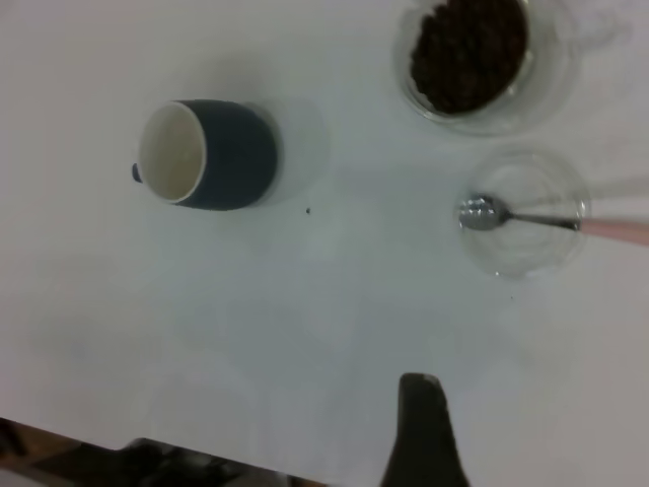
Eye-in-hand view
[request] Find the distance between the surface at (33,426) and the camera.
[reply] The surface at (33,426) sits about 80.9 cm away.
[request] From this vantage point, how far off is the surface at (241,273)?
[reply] Somewhere near 57.5 cm.
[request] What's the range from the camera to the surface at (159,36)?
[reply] 61.2 cm.
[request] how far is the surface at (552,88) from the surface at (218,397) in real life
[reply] Around 40.8 cm.
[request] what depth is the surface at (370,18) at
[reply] 48.0 cm, roughly.
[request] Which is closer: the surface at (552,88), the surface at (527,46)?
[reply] Looks like the surface at (527,46).
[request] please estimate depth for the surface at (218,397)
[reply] Roughly 60.8 cm from the viewpoint.
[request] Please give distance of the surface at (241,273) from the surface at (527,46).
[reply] roughly 32.3 cm
